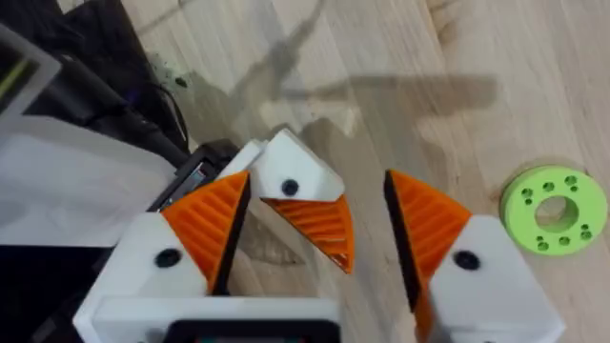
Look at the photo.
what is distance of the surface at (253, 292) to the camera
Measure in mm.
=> Depth: 423mm.
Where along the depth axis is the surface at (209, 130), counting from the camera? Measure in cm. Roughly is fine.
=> I'd say 39cm.
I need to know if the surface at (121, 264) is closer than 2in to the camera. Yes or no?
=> no
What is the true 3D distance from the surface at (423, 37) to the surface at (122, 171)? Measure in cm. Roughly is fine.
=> roughly 29cm
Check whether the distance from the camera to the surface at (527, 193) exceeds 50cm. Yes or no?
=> no
